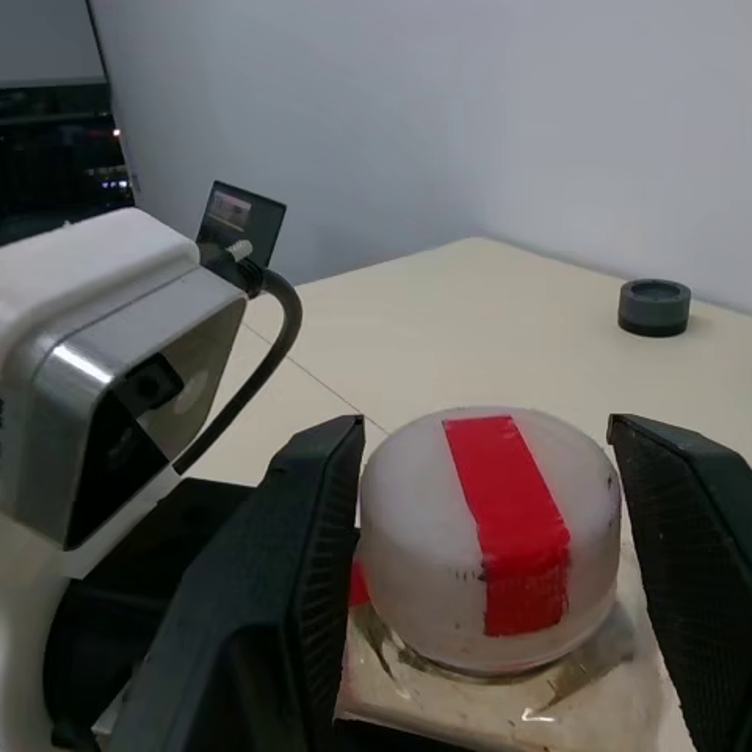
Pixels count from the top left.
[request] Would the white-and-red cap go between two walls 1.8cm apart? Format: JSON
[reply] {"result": false}
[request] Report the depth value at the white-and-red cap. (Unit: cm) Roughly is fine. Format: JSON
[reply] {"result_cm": 8}
